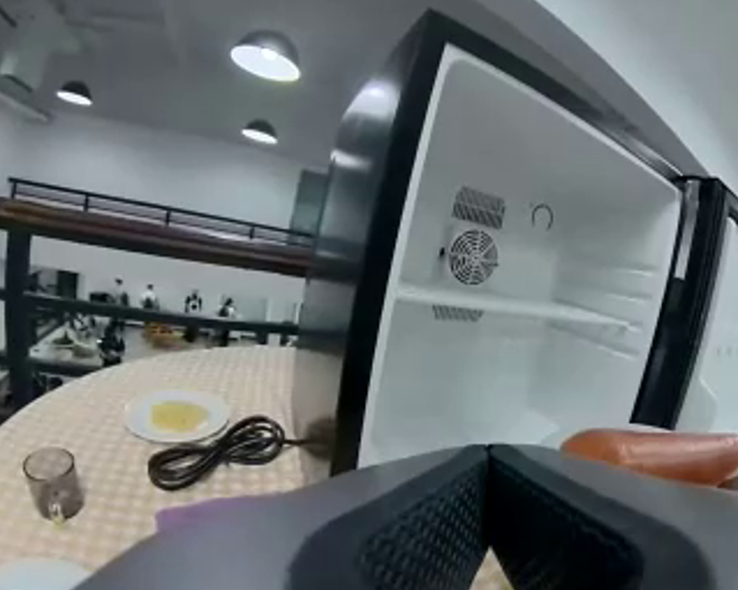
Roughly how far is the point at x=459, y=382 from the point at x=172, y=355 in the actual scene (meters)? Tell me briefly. The distance is about 0.569 metres.
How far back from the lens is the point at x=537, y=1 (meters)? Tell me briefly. Around 0.999 metres.
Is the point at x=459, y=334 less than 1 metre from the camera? yes
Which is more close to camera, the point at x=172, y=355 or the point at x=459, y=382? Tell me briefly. The point at x=459, y=382, it seems.
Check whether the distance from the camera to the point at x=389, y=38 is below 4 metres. yes
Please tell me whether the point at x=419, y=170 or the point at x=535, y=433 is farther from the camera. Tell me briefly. The point at x=535, y=433 lies farther out.
